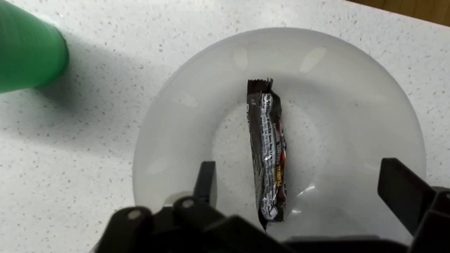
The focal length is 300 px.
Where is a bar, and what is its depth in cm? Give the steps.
Pixel: (268, 153)
Endpoints: (261, 79), (275, 222)
Apparent size = √((275 - 261)² + (222 - 79)²) = 144 px
Real size ≈ 11.7 cm
Distance from the camera = focal length · real size / apparent size = 300 · 11.7 / 144 = 24.4 cm
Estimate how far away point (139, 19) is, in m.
0.267
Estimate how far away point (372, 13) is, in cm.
27.0
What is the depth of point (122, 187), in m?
0.294
